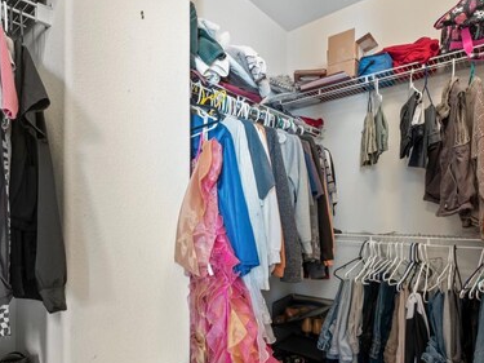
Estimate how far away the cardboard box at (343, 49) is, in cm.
231.0
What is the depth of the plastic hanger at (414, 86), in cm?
212.2
